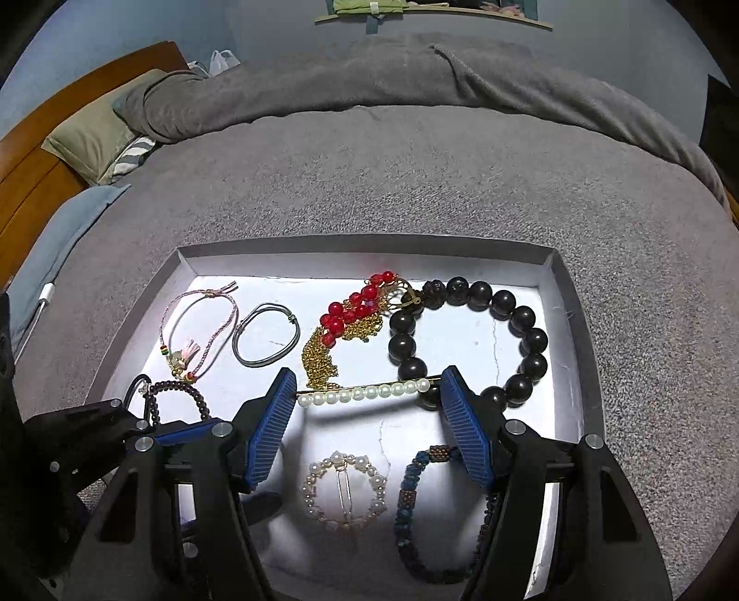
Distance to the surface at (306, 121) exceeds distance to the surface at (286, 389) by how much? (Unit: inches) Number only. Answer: 13.5
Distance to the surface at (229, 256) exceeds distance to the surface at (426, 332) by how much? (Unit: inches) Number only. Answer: 1.9
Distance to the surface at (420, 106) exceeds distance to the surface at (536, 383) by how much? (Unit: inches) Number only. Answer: 11.8
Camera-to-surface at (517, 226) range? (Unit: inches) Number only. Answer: 7.9
